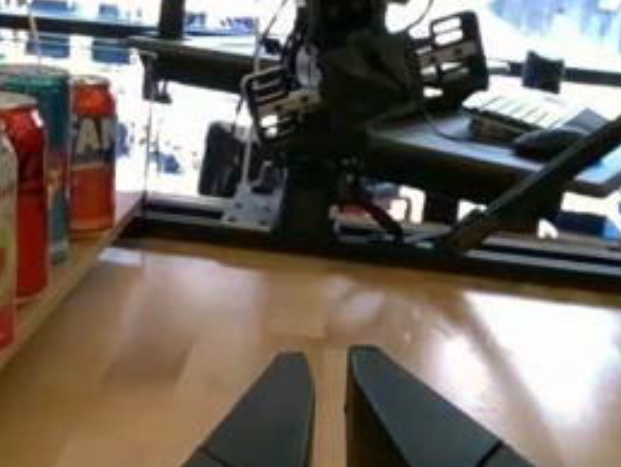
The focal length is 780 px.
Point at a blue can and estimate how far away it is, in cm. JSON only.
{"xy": [34, 73], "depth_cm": 50.0}
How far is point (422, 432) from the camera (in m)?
0.078
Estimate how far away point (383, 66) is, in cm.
56.8
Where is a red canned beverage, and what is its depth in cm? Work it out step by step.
Pixel: (95, 131)
Opposite edges: (92, 232), (95, 78)
Size in the image = √((95 − 92)² + (232 − 78)²) = 154 px
Physical size ≈ 11.8 cm
Distance = focal length × physical size / size in the image = 780 × 11.8 / 154 = 59.8 cm
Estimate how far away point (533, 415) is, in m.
0.504
